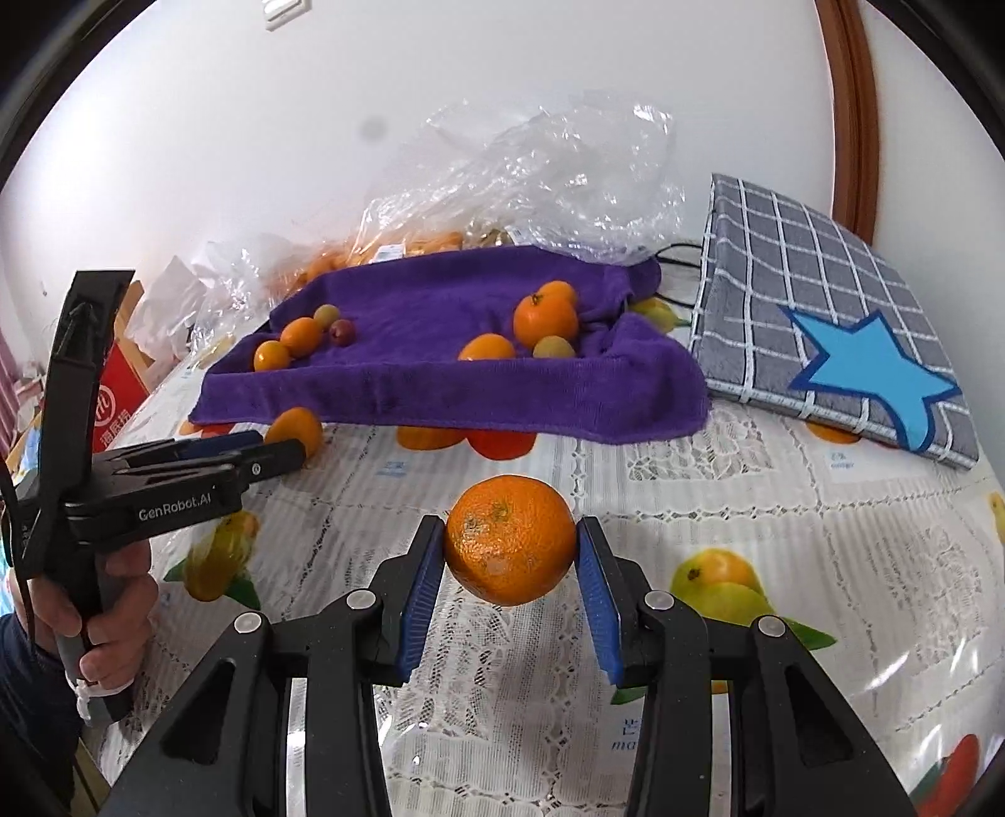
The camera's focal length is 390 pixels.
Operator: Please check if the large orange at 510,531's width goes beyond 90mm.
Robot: No.
